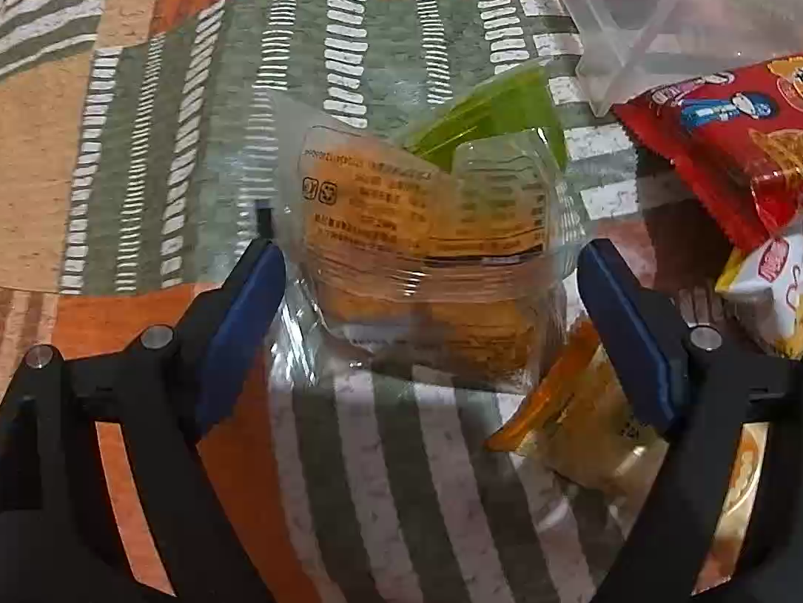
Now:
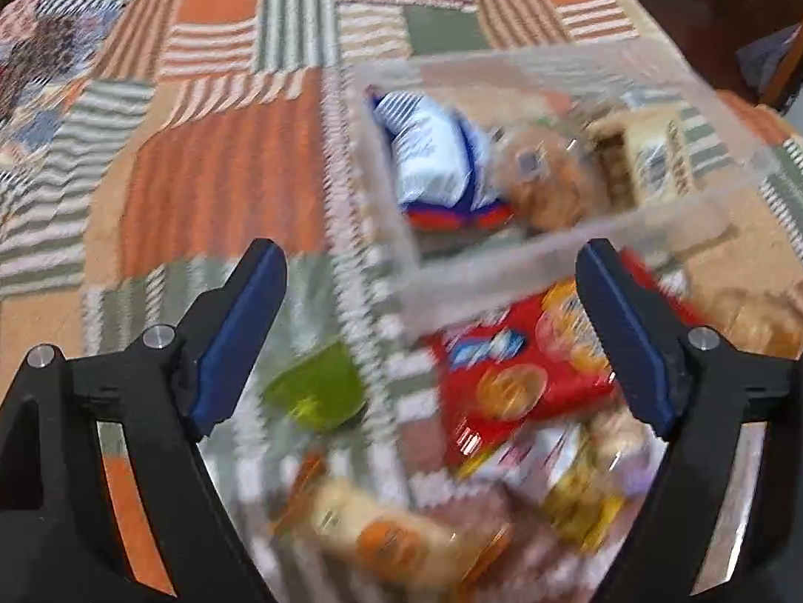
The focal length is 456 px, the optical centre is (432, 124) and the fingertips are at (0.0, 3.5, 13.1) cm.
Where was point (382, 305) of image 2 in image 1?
[550, 65]
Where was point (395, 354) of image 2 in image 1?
[578, 127]
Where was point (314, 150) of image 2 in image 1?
out of view
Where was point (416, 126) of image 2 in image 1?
out of view
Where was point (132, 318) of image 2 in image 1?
[166, 74]
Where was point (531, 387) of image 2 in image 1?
out of view
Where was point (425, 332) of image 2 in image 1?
[618, 100]
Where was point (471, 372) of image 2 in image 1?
[729, 127]
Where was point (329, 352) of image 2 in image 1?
[526, 82]
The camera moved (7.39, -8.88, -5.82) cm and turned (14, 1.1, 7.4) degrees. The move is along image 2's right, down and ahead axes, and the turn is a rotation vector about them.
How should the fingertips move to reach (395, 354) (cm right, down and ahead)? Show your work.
In image 1: (578, 127)
Lens distortion: large, but it has little effect on this depth
Without the rotation = (578, 127) rotated by (-14, -1.1, -7.4) degrees = (579, 221)
Disparity in x = 579 - 395 = 184 px
Pixels from centre = 579 - 432 = 147 px
Depth = (focal length × move right - pixels from centre × move ahead) / disparity = (456 × 7.39 - 147 × (-5.82)) / 184 = (3369.84 - (-855.54)) / 184 = 4225.38 / 184 = 23.0 cm
Right of the camera ≈ -2.1 cm
Down from the camera ≈ 12.8 cm
Offset = (right, down, depth) - fingertips = (-2.1, 12.8, 23.0) - (0.0, 3.5, 13.1) = (-2.1, 9.3, 9.9) cm
Would the fingertips close on that exact spot? no
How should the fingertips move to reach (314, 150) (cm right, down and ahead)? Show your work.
In image 1: out of view, so can't triangulate
Depth ≈ 33.4 cm
Right of the camera ≈ -8.9 cm
Down from the camera ≈ 1.9 cm
Offset = (right, down, depth) - fingertips = (-8.9, 1.9, 33.4) - (0.0, 3.5, 13.1) = (-8.9, -1.6, 20.3) cm
Would the fingertips close on that exact spot? no
